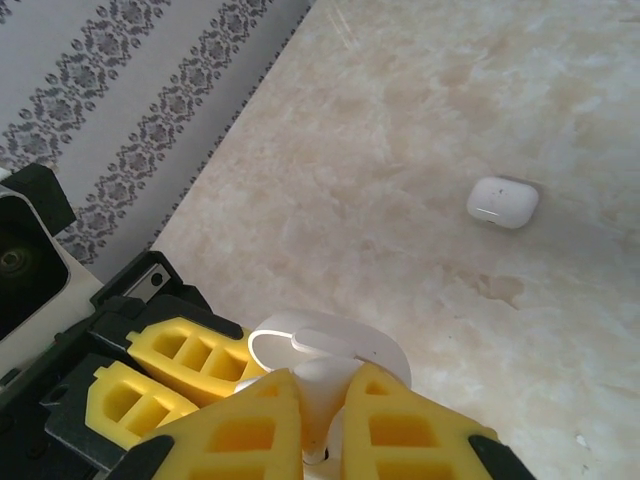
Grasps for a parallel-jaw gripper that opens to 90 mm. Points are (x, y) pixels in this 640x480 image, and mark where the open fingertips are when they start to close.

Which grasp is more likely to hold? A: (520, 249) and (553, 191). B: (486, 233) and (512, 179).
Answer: B

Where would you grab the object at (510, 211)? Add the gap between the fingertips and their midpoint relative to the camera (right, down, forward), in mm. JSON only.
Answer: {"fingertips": [[486, 234], [517, 178]], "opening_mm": 65, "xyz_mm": [177, -37, 381]}

